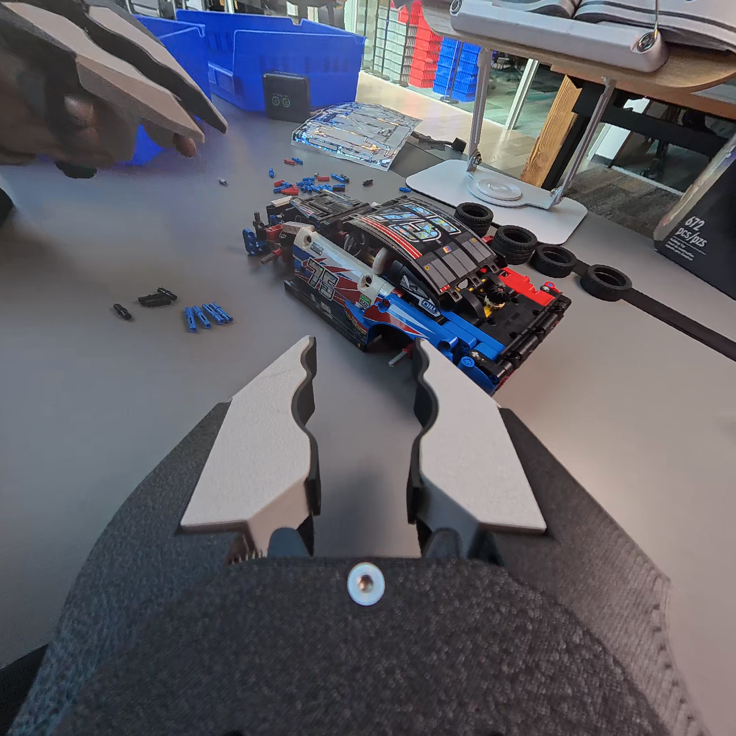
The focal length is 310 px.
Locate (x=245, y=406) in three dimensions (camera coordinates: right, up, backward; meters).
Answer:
(-0.036, -0.011, -0.092)

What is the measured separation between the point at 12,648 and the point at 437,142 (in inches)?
28.63

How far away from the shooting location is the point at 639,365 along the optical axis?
9.90 inches

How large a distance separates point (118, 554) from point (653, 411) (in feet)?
0.99

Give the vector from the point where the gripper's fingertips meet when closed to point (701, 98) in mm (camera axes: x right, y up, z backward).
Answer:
(1066, 846, -834)

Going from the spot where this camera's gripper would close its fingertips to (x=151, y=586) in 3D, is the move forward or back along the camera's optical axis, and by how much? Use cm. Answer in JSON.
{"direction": "back", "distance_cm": 10.0}

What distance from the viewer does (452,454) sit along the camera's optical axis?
0.08 meters

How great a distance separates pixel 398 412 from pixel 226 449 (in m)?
0.14

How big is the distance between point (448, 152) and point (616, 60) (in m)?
0.31

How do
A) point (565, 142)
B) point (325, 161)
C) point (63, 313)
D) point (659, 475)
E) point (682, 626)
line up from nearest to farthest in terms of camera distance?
point (682, 626) → point (659, 475) → point (63, 313) → point (325, 161) → point (565, 142)

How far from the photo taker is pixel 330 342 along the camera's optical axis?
0.23 metres

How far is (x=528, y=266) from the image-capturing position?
0.33 meters

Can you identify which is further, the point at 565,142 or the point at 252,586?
the point at 565,142

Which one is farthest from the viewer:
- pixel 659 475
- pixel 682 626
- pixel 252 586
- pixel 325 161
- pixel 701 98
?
pixel 701 98

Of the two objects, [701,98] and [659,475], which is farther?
[701,98]

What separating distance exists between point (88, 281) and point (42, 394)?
0.11m

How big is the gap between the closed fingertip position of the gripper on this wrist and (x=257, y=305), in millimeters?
137

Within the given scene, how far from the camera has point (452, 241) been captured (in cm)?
21.3

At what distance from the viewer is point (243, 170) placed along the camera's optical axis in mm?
406

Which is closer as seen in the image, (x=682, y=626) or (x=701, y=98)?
(x=682, y=626)

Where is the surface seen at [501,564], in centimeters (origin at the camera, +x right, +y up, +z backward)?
(2.5, -3.6, -5.7)

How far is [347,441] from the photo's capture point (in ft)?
0.60

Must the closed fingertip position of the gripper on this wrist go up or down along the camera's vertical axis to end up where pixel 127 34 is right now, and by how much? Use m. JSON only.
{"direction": "up", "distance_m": 0.200}

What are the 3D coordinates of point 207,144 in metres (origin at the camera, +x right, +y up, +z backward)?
(-0.232, 0.325, -0.449)

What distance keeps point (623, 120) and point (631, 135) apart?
2.46 metres

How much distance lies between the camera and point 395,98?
12.427 ft

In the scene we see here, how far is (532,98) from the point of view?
427.2cm
